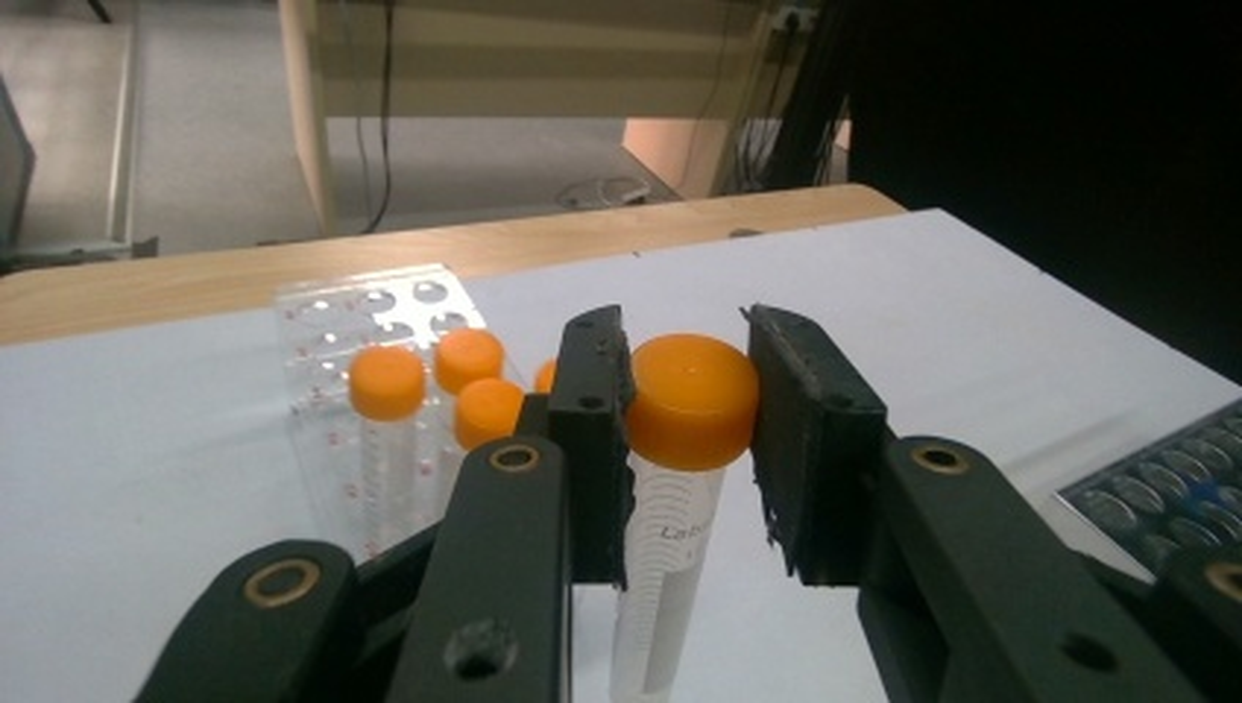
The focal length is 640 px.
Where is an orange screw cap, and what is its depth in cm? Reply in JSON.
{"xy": [695, 379], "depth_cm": 10.2}
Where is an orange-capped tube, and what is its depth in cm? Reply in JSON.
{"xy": [490, 399], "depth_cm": 17.7}
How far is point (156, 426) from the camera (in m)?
0.294
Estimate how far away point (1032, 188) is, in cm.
114.9
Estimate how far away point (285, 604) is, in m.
0.055
